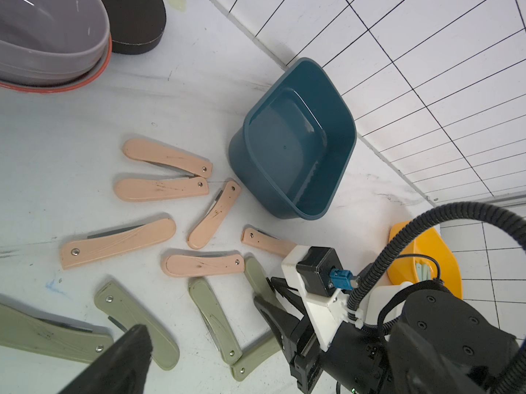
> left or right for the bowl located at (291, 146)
right
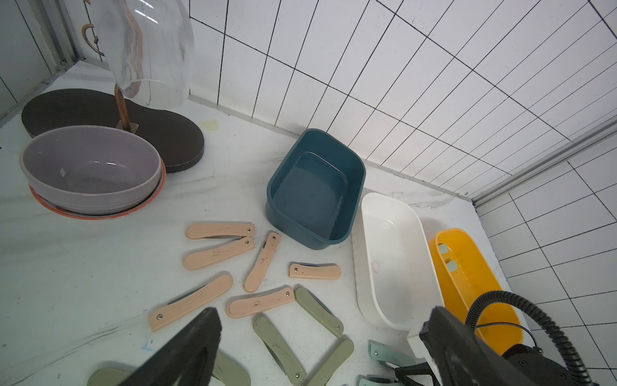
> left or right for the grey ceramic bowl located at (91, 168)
left
